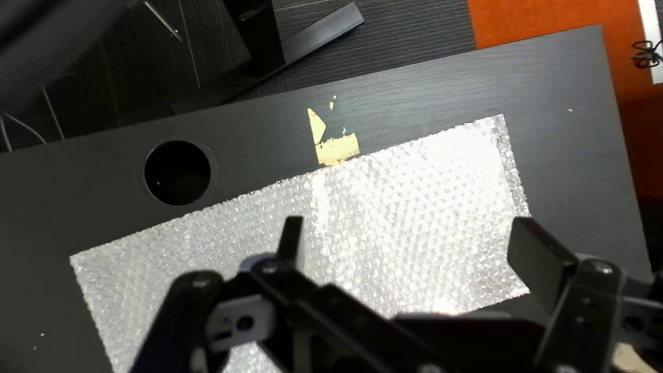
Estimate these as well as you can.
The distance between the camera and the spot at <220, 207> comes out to 43.5 cm.
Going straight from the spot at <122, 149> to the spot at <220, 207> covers 12.6 cm.
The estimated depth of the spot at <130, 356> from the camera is 43.4 cm.
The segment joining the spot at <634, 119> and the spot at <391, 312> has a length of 137.2 cm.
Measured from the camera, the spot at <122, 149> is 42.6 cm away.
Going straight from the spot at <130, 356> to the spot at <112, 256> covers 11.6 cm.
